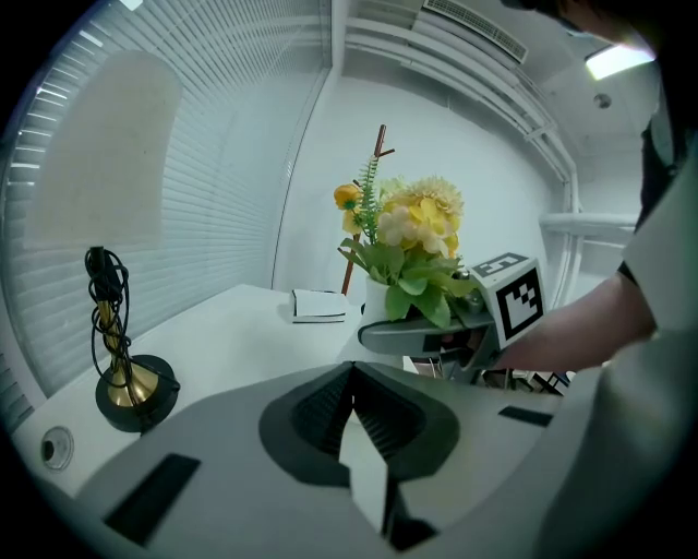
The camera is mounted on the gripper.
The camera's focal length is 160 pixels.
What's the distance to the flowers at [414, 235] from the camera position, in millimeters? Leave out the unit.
148
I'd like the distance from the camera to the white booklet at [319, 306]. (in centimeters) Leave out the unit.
44.6
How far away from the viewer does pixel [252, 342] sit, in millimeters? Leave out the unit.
314
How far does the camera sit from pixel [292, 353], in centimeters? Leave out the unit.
31.8
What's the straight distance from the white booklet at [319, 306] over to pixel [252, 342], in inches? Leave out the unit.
7.6
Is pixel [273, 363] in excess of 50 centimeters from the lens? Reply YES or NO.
NO
